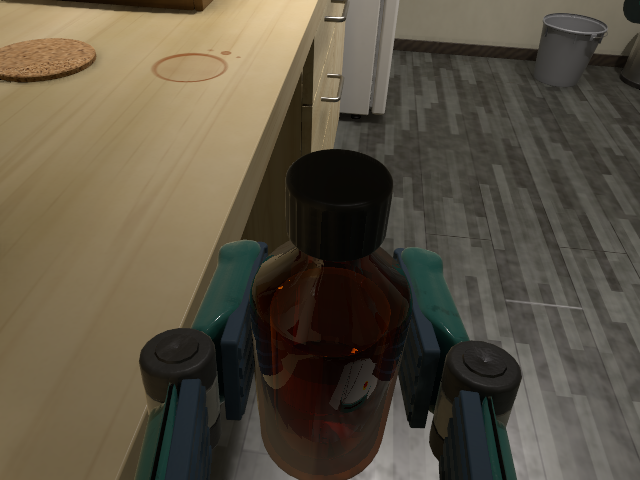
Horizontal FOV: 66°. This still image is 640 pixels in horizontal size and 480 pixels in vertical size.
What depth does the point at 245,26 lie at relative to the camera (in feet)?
1.93

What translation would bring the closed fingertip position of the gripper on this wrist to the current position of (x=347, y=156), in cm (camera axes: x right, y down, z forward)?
(0.3, -3.5, -3.7)

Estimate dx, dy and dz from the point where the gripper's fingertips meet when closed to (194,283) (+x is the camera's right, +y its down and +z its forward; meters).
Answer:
(-0.070, 0.005, 0.133)

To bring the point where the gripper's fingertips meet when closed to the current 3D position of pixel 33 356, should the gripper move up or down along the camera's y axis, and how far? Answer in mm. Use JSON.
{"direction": "down", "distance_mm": 35}

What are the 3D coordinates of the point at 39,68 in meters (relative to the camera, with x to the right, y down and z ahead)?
(-0.261, -0.159, 0.460)

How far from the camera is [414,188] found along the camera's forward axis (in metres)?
1.67

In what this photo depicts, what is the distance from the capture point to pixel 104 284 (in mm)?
265

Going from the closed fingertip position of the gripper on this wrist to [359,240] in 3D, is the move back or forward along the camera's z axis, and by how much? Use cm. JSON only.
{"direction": "back", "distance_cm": 4.3}

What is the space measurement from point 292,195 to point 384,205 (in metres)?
0.02

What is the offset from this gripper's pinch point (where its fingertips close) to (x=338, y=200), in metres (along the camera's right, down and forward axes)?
(0.001, -0.026, -0.048)

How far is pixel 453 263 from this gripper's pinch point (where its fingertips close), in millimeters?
1311

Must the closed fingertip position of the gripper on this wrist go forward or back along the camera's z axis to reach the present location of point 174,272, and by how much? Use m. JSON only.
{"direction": "forward", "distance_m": 0.139}

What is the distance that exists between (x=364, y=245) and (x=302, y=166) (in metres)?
0.02

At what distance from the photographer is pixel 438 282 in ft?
0.42

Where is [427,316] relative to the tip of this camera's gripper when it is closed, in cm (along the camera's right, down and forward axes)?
(2.2, -0.1, -2.2)

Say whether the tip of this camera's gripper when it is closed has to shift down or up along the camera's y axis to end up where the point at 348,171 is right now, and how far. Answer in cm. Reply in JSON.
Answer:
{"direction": "up", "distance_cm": 3.2}

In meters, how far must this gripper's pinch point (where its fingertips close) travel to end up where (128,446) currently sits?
0.12

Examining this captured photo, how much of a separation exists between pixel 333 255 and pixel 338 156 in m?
0.02

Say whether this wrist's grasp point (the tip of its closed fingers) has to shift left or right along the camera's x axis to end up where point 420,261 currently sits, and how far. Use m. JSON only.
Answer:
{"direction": "right", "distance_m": 0.025}

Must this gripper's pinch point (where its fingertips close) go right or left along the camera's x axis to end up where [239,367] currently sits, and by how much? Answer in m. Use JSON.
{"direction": "left", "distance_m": 0.020}
